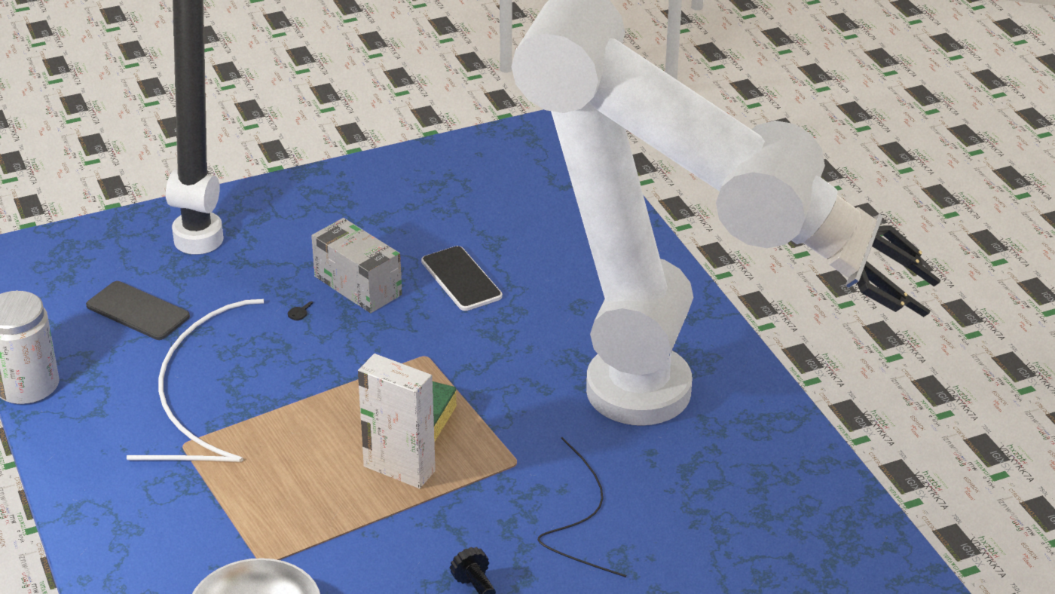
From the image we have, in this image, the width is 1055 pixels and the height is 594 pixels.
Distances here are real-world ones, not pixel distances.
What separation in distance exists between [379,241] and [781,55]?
1967 mm

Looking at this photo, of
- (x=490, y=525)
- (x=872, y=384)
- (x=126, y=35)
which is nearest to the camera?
(x=490, y=525)

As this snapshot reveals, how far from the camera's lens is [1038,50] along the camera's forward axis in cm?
465.2

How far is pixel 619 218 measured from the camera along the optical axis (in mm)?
2541

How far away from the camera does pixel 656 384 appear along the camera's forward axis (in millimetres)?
2698

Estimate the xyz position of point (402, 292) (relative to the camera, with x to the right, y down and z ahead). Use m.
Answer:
(-0.183, -0.007, 2.929)

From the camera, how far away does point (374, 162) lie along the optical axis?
3.19m

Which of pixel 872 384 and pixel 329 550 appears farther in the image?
pixel 872 384

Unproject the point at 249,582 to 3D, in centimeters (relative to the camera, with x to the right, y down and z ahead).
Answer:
(-33.9, 34.8, 244.7)

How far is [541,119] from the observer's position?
329.6 cm

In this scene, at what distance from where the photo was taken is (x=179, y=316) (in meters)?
2.87

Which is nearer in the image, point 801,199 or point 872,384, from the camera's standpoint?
point 801,199

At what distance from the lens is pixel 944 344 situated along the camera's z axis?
380.0cm

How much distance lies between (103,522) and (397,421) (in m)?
0.40

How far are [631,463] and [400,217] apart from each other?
0.65 m

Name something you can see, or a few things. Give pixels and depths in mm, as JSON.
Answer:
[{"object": "bolt", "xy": [472, 569], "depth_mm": 2441}, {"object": "box", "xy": [356, 264], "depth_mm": 2856}]

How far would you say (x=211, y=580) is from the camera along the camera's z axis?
2427 millimetres

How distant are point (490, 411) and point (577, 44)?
580 mm
